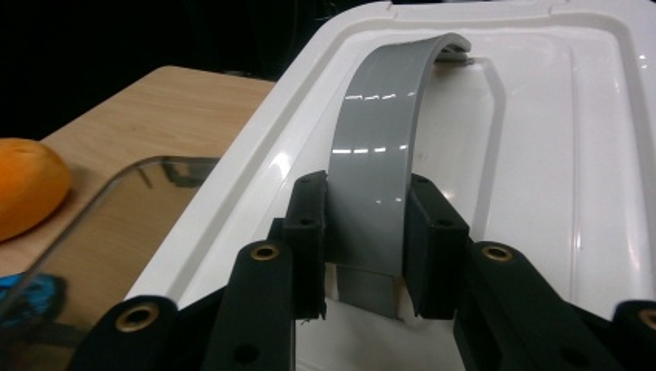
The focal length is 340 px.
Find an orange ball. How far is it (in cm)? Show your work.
Location: (34, 173)
Edges: (35, 141), (35, 224)
Size in pixels = 224 - 141 = 83 px
Real size ~ 10.0 cm
Distance from the camera = focal length * real size / size in pixels = 340 * 10.0 / 83 = 41.0 cm
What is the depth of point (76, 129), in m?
0.584
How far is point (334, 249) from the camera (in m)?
0.095
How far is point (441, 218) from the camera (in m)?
0.074
